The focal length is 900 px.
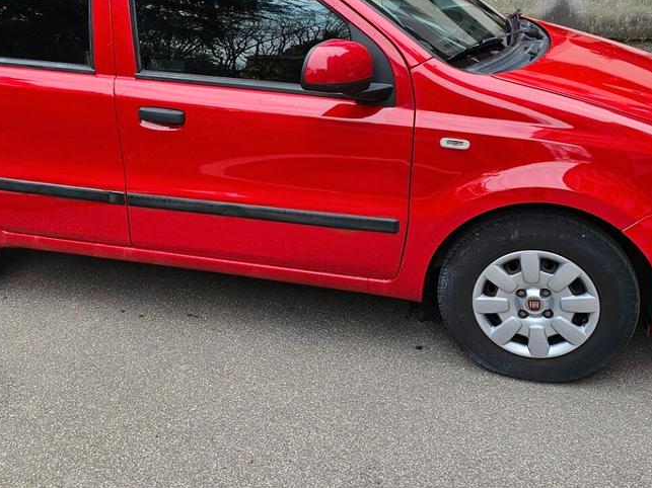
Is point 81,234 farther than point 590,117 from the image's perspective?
Yes

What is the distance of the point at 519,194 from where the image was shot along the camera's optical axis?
11.3ft

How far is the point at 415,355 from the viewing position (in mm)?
3939

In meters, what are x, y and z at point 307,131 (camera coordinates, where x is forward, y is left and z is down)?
(3.56, 0.07, -0.45)

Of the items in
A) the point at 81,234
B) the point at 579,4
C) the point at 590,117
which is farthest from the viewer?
the point at 579,4

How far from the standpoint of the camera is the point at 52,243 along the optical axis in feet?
13.7

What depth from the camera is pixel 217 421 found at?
11.4 feet

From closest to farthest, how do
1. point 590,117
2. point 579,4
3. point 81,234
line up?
point 590,117
point 81,234
point 579,4

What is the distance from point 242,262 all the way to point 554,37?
181 centimetres

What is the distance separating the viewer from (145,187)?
151 inches

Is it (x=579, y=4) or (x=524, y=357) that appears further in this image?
(x=579, y=4)

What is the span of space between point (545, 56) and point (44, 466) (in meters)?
2.60

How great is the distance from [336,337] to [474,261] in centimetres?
79

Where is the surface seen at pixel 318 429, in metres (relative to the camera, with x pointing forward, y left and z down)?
(3.43, 0.03, 0.69)

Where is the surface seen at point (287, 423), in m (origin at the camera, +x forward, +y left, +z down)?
(3.46, 0.15, 0.68)

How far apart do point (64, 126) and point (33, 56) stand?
0.35 m

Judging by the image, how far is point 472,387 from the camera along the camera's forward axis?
3713mm

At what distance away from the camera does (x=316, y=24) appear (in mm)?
3545

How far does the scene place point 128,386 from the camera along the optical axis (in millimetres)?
3674

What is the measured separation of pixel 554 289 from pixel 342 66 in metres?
1.17

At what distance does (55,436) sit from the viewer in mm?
3327

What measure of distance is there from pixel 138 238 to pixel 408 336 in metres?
1.28
